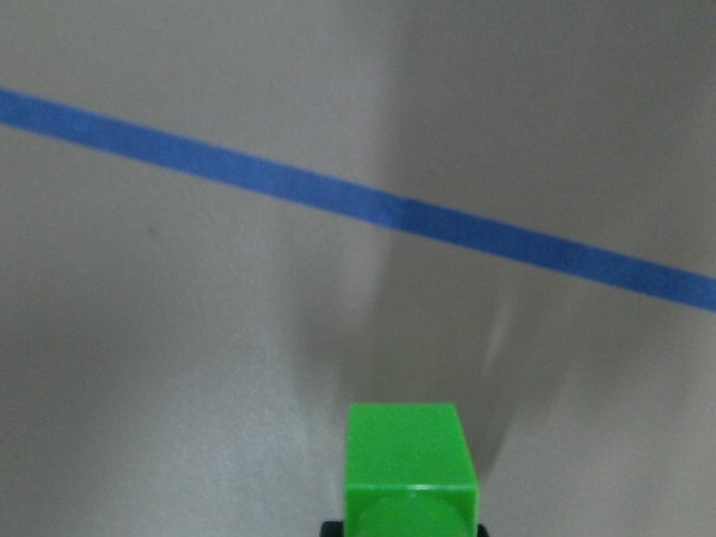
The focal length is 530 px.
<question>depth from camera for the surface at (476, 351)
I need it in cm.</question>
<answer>17.2cm.</answer>
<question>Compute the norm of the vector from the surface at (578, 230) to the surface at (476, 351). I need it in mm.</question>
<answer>50mm.</answer>
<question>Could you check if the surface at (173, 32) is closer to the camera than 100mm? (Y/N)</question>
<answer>N.</answer>
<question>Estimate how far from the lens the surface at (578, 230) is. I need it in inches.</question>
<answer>6.4in.</answer>
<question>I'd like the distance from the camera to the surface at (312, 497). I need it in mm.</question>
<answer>184mm.</answer>
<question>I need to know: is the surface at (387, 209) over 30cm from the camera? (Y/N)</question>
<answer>N.</answer>
